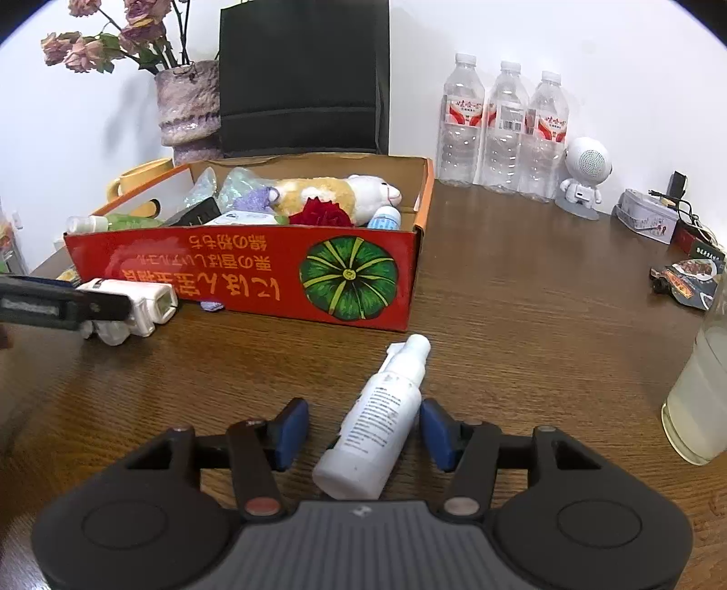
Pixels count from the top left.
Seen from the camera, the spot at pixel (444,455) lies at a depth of 10.1 cm.
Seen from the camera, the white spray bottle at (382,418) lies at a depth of 12.7 cm.
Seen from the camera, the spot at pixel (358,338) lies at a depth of 21.6 cm.
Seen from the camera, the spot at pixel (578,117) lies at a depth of 39.9 cm.
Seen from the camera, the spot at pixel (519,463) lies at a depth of 8.4 cm.
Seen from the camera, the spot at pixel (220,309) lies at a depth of 23.8 cm.
